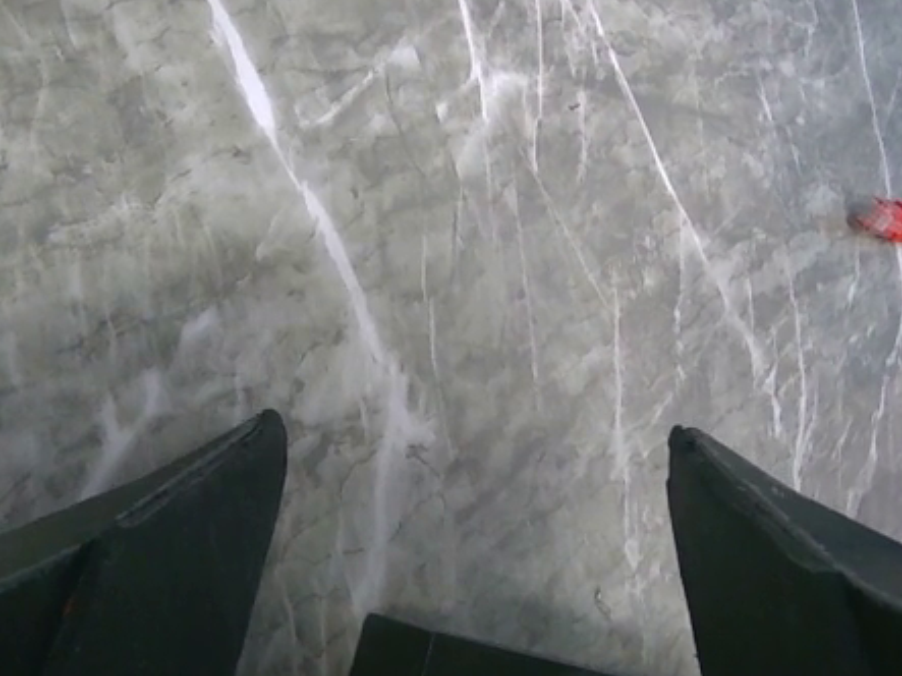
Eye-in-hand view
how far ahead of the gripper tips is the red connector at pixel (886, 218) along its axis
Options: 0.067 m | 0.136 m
0.136 m
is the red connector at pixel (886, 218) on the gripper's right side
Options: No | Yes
Yes
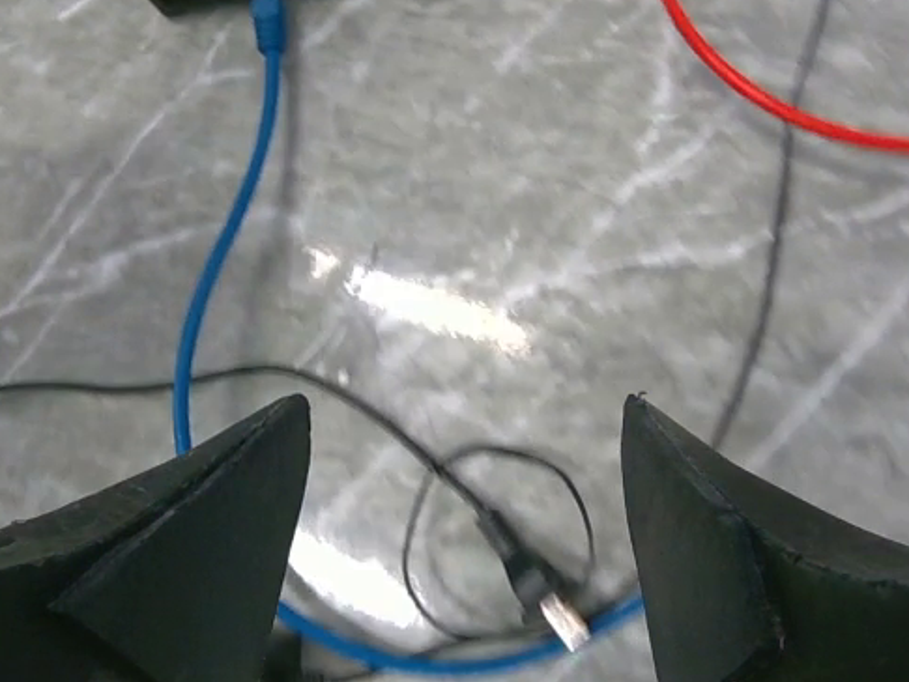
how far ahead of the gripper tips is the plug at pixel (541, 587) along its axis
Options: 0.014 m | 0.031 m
0.014 m
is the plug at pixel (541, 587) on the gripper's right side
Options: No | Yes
Yes
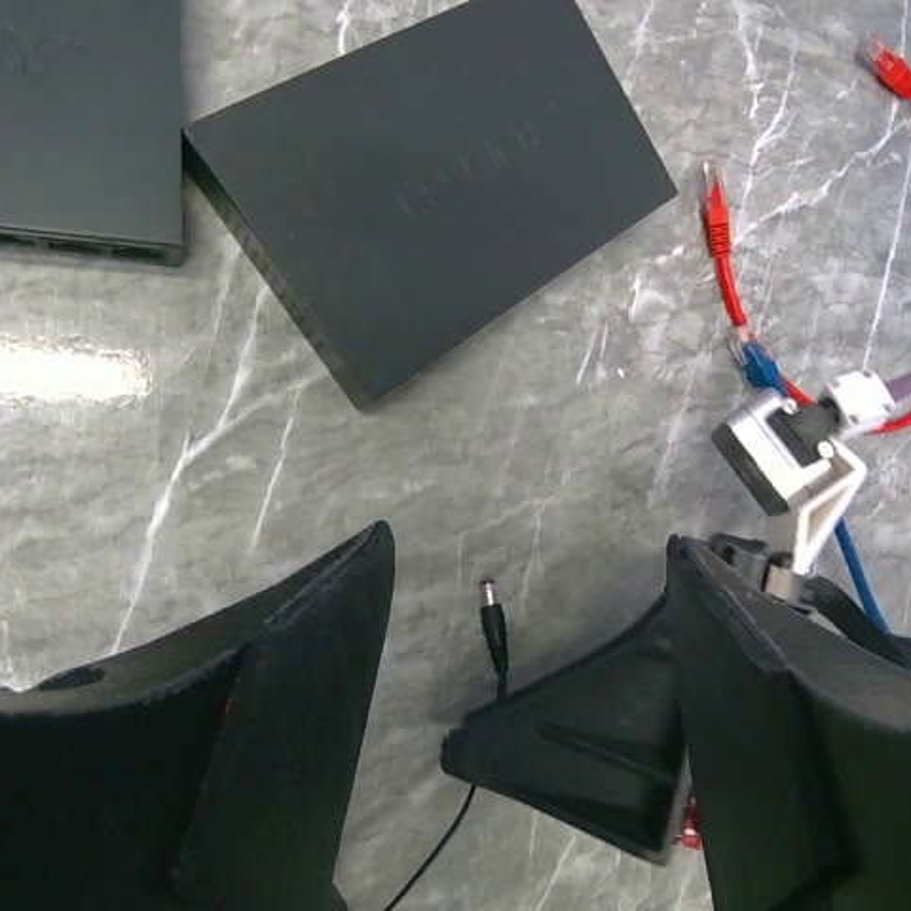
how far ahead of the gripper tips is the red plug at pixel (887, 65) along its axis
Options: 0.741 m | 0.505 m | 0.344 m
0.344 m
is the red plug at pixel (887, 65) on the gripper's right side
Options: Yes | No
Yes
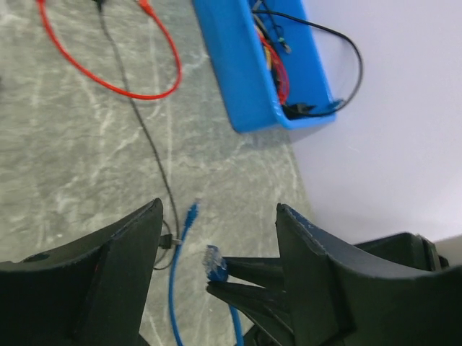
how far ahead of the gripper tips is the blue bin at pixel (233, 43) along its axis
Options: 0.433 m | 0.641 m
0.433 m
